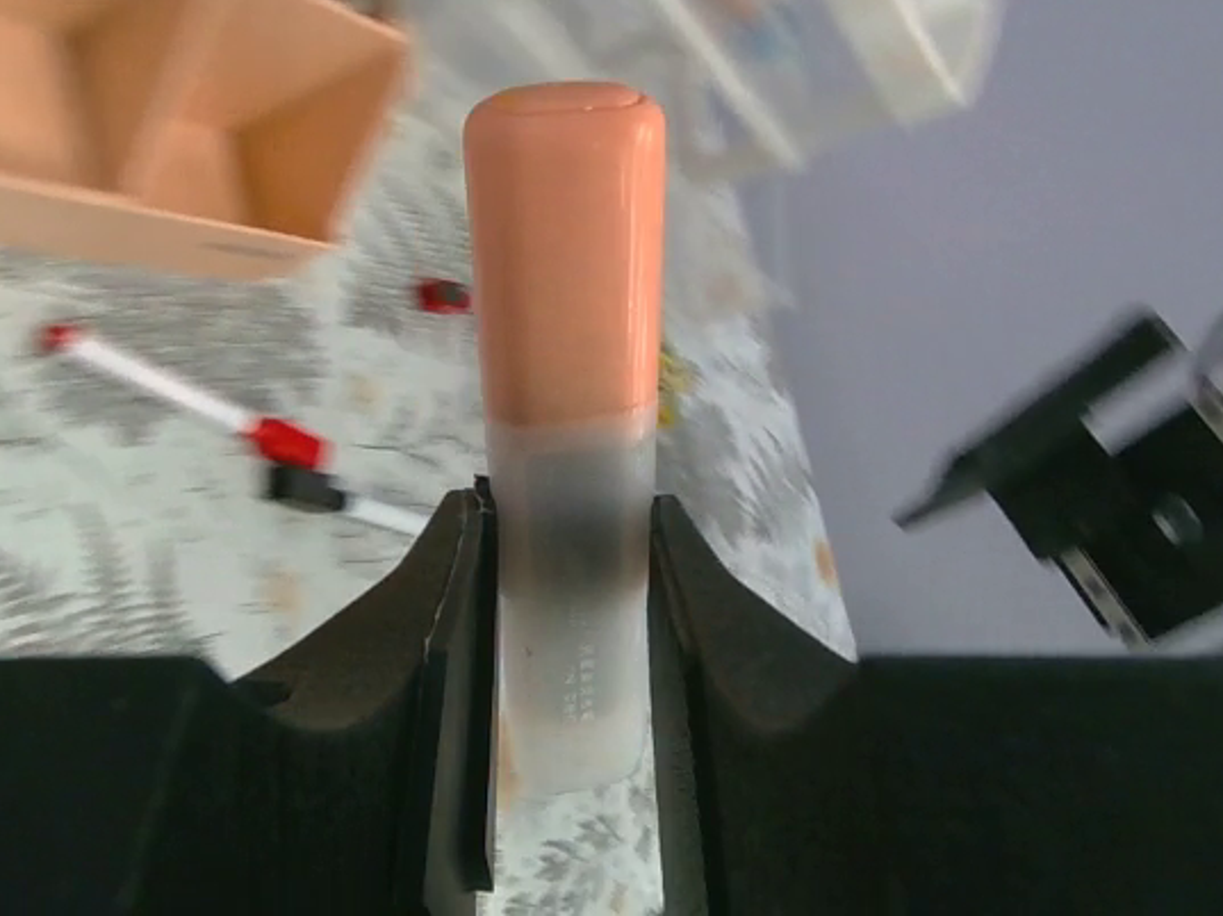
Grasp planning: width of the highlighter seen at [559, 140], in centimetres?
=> Side to side, the width of the highlighter seen at [559, 140] is about 2.3 centimetres.
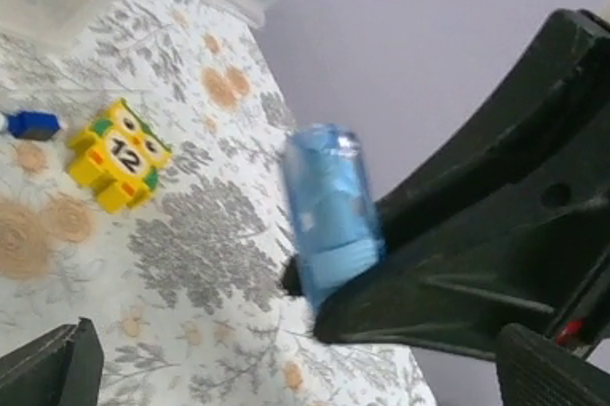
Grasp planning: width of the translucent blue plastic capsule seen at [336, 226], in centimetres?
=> Side to side, the width of the translucent blue plastic capsule seen at [336, 226] is about 2.3 centimetres.
